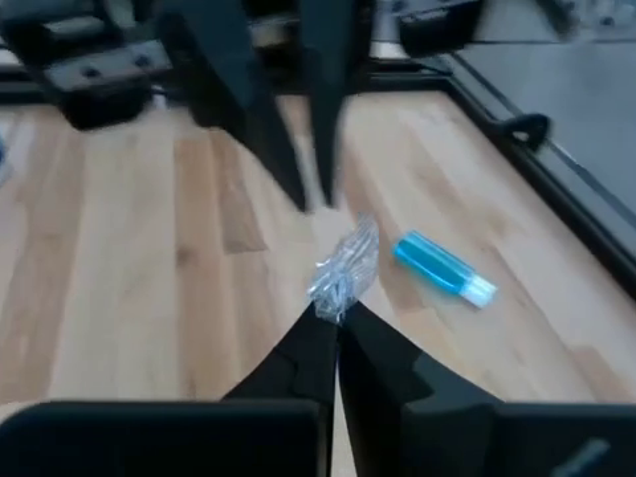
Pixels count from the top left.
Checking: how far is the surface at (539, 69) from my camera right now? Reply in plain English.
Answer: The z-distance from the camera to the surface at (539, 69) is 310.5 centimeters.
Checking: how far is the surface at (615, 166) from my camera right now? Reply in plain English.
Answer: The z-distance from the camera to the surface at (615, 166) is 230.2 centimeters.
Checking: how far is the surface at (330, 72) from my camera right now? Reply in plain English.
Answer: The z-distance from the camera to the surface at (330, 72) is 14.1 centimeters.
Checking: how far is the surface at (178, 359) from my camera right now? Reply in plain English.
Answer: The z-distance from the camera to the surface at (178, 359) is 31.1 centimeters.
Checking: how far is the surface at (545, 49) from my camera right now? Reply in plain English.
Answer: The z-distance from the camera to the surface at (545, 49) is 336.9 centimeters.
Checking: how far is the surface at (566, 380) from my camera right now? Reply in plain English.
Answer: The z-distance from the camera to the surface at (566, 380) is 33.8 centimeters.
